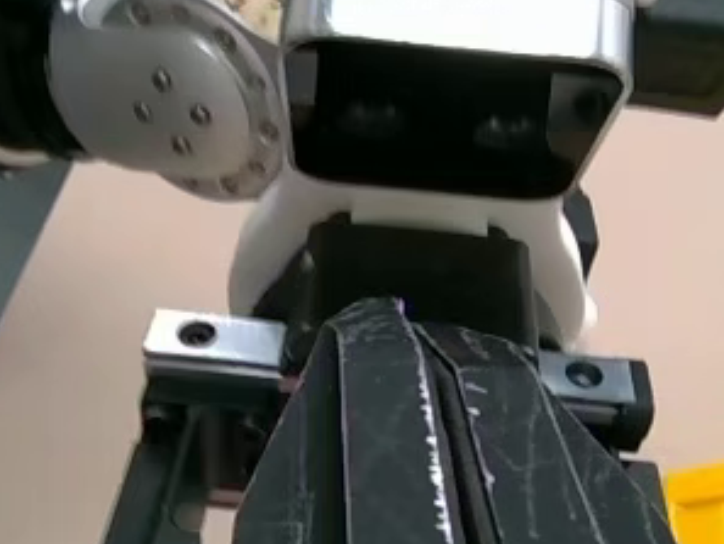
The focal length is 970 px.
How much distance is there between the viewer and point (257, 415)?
0.479ft

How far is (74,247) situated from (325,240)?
0.898 ft

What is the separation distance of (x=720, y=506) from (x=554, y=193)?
0.780 feet

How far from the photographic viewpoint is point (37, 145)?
283mm

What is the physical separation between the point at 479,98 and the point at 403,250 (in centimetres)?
3.8

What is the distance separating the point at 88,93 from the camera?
9.82 inches

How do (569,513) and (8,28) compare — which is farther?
(8,28)

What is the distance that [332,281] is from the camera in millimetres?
150

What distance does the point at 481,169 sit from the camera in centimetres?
14.0

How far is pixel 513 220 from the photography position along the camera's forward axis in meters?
0.154

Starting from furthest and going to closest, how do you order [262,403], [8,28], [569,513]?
[8,28] > [262,403] > [569,513]

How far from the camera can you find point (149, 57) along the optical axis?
0.234 metres

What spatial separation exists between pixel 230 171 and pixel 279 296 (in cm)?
9.1

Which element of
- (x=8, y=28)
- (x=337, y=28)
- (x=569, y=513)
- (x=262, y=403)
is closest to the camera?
(x=569, y=513)

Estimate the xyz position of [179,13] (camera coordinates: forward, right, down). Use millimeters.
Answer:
(228, -43, -61)

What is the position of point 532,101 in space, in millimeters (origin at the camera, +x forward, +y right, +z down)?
(120, 21, -21)

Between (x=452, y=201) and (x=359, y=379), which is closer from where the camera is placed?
(x=359, y=379)

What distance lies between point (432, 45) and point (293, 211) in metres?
0.057

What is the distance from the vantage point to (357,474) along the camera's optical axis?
6.5 centimetres

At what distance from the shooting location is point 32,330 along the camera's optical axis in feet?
1.221

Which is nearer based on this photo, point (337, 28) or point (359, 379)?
point (359, 379)

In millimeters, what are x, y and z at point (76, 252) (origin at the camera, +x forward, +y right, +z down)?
(403, -120, -8)
